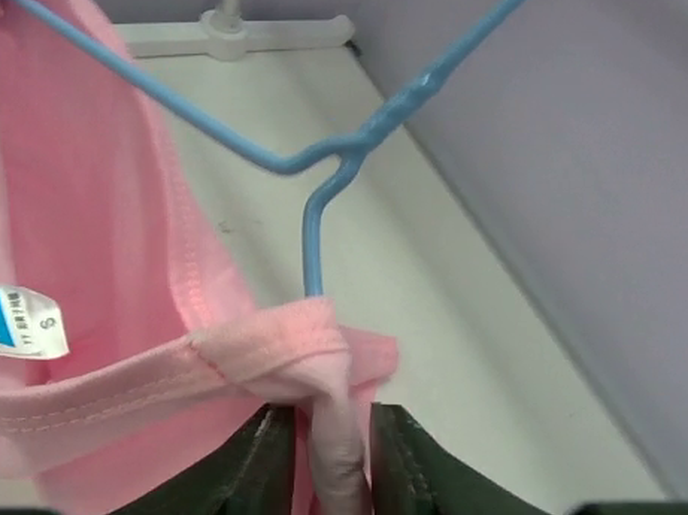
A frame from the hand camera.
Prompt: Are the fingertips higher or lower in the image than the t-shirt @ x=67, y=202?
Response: lower

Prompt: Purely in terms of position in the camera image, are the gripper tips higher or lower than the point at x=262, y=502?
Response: higher

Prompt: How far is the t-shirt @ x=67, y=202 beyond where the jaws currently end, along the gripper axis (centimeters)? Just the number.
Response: 8.1

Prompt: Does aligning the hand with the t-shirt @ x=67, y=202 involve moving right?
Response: no

